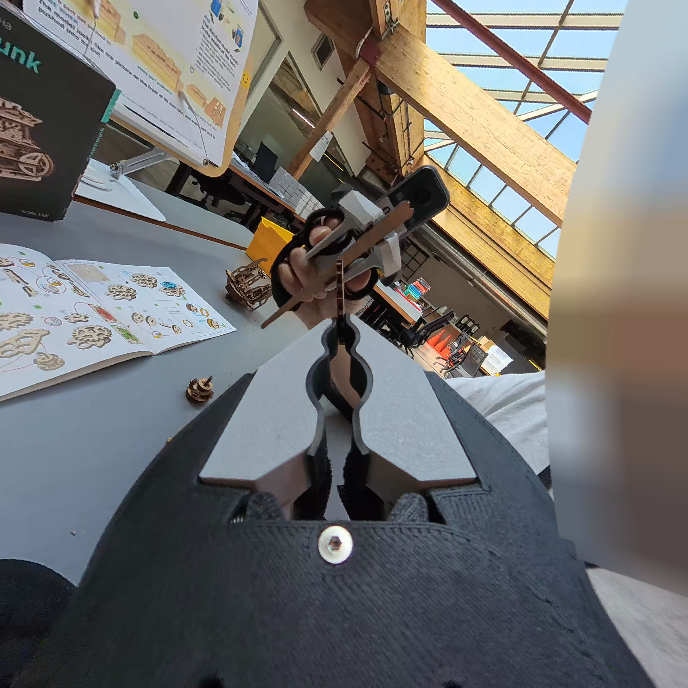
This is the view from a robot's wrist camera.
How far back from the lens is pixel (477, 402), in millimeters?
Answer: 414
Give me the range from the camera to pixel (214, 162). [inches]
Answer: 21.0
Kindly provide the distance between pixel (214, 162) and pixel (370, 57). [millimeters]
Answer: 5181
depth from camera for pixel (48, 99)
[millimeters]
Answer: 262
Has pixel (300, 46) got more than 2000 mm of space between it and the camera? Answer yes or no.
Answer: yes
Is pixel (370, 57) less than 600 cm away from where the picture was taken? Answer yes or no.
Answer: yes
